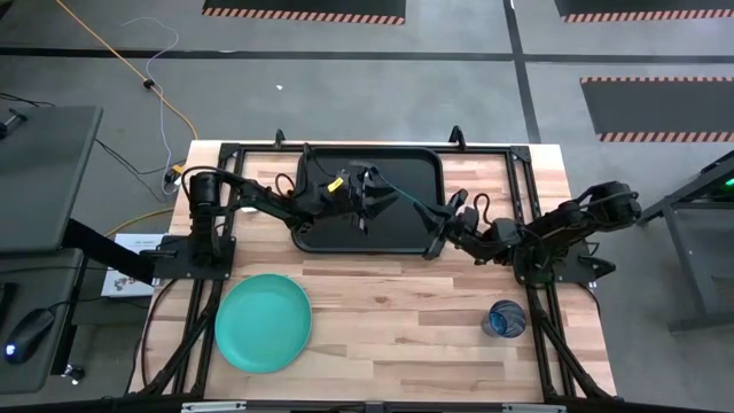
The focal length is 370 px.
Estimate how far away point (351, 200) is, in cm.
83.1
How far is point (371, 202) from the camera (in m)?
0.820
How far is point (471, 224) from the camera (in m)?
0.746
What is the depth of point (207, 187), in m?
0.702
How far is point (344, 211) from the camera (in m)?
0.851
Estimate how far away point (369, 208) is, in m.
0.835
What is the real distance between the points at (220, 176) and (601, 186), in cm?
75.0
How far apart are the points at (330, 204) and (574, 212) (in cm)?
50.6
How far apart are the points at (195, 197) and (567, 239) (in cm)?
79.4
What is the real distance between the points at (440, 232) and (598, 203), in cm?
31.1
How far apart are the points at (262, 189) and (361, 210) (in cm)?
21.7
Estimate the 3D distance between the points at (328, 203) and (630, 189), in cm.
60.9
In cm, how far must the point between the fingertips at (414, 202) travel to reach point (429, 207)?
3.4
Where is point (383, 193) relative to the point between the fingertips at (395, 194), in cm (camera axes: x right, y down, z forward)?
-2.5, -0.3, 2.5
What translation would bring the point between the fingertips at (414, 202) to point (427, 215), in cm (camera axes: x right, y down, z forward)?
2.6, 2.8, -1.2
